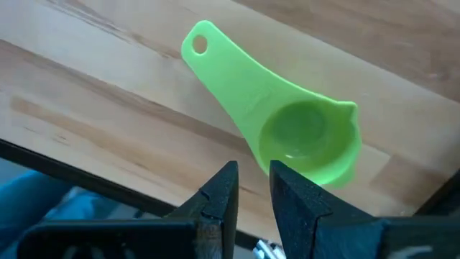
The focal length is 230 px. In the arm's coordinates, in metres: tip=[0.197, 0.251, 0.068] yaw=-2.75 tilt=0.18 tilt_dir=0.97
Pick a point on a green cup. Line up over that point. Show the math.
Green cup: at (287, 122)
Spot straight below the gripper: (261, 129)
Error right in the picture ~ 0.016 m
Error up in the picture ~ 0.003 m
Picture right, in the arm's axes = (cos(yaw), sin(yaw)) = (cos(-2.75), sin(-2.75)) = (-0.924, -0.382)
Picture up, in the arm's axes = (-sin(yaw), cos(yaw)) = (0.382, -0.924)
Move = error right * picture right + error up * picture up = 0.016 * (-0.924, -0.382) + 0.003 * (0.382, -0.924) = (-0.014, -0.009) m
Target = tip + move = (0.197, 0.251) + (-0.014, -0.009) = (0.183, 0.242) m
Distance to move = sqrt((-0.014)**2 + (-0.009)**2) = 0.017 m
Lined up to begin with (within 0.02 m)? 0.017 < 0.02, so yes
